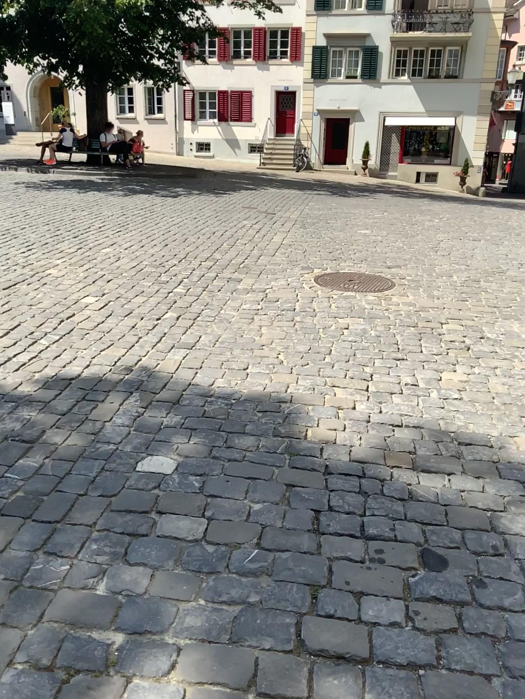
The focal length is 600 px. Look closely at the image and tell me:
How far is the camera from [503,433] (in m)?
3.02

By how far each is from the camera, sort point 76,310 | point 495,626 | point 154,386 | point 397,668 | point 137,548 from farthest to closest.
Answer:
point 76,310 → point 154,386 → point 137,548 → point 495,626 → point 397,668

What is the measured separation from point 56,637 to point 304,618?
74cm

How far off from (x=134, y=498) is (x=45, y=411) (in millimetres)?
936

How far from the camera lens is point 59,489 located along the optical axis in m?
2.43

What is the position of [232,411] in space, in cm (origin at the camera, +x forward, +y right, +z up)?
(312, -16, -32)

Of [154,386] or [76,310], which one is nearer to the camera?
[154,386]

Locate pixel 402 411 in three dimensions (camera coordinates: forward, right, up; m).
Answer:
(3.21, 0.76, -0.33)

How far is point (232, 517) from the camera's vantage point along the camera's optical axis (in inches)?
90.7

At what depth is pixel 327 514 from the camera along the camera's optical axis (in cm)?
234

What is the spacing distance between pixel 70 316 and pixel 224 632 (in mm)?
3190

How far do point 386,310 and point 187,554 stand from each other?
3.12m

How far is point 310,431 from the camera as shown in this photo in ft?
9.70

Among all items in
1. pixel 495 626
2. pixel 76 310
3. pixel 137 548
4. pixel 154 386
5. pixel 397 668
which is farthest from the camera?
pixel 76 310

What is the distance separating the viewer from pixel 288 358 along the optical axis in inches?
151

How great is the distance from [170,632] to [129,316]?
9.95 feet

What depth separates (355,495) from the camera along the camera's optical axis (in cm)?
247

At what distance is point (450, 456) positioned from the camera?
9.15 feet

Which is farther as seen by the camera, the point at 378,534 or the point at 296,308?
the point at 296,308

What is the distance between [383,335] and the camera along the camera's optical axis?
4263 mm

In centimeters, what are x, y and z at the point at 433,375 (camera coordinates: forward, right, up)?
(367, 105, -16)

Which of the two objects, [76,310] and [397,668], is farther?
[76,310]

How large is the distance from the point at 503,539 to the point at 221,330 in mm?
2523
